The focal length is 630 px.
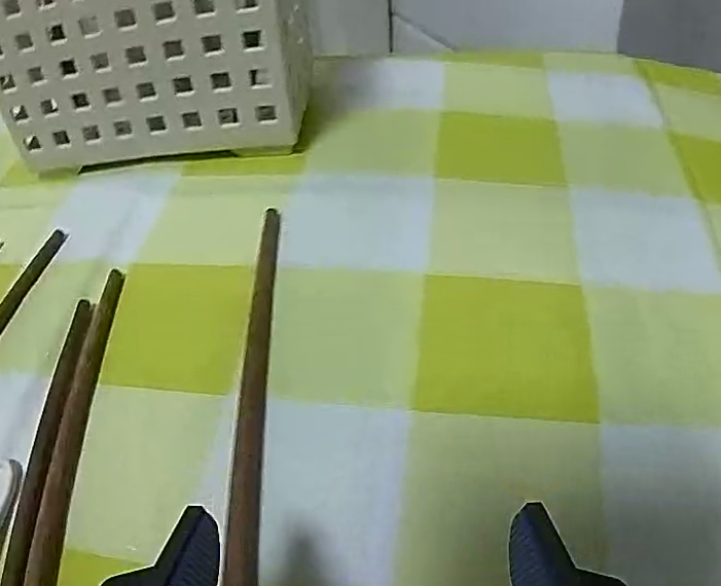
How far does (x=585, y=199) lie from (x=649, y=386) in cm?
9.2

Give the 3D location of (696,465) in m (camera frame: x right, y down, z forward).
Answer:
(0.099, 0.048, 0.162)

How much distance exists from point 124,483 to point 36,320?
8.7cm

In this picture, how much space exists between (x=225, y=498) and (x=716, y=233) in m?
0.210

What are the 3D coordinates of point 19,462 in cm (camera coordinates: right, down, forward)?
(-11.0, 5.2, 17.7)

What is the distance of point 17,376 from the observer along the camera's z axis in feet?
0.663

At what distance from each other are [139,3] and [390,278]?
148 millimetres

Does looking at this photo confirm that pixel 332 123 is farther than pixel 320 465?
Yes

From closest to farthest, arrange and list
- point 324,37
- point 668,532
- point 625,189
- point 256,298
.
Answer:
point 668,532 → point 256,298 → point 625,189 → point 324,37

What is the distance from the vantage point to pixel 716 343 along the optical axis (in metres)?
0.192

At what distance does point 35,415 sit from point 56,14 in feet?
0.530

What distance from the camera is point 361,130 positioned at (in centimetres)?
29.0

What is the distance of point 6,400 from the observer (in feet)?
0.640

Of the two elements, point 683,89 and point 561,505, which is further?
point 683,89

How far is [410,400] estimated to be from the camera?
0.608 ft

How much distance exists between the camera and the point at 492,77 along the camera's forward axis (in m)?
0.322

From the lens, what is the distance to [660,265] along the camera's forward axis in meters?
0.218

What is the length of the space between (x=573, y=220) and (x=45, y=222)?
22.8 centimetres

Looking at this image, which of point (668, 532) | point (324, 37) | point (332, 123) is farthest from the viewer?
point (324, 37)

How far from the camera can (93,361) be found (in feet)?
0.665

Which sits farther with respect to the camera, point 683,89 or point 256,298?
point 683,89

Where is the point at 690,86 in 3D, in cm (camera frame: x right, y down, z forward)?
(18.8, -12.4, 31.8)

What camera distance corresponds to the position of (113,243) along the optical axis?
248 millimetres
